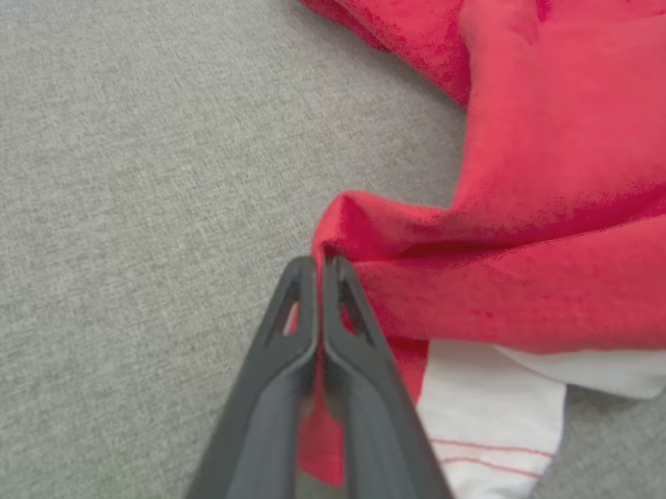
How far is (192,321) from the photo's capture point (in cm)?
13.0

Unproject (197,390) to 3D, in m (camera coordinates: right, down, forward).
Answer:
(-0.033, 0.035, 0.120)

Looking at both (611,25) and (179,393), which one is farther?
(611,25)

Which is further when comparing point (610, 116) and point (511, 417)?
point (610, 116)

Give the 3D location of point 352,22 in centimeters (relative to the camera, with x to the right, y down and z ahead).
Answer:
(0.8, -10.1, 22.2)

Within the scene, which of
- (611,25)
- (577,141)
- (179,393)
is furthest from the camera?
(611,25)

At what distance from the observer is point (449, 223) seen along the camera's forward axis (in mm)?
125

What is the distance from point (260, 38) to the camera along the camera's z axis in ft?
0.72

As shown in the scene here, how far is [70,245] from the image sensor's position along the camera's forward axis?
0.457 feet

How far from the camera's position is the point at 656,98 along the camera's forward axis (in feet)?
0.51

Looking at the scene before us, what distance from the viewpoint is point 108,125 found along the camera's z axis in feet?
0.57

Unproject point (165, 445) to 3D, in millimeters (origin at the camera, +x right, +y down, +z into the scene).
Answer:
(-39, 45, 112)

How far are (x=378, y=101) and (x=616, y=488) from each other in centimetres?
14.6

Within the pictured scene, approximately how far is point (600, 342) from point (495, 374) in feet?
0.09

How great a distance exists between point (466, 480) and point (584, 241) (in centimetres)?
6.5

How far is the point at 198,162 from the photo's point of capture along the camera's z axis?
6.50 inches

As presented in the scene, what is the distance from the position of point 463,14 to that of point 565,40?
3.6 cm

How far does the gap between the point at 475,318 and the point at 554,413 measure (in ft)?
0.10

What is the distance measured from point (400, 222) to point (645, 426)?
0.09m

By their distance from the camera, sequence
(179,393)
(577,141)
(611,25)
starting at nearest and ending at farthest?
(179,393)
(577,141)
(611,25)

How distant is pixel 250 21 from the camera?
22.9cm

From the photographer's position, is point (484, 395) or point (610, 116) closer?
point (484, 395)

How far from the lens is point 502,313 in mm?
127
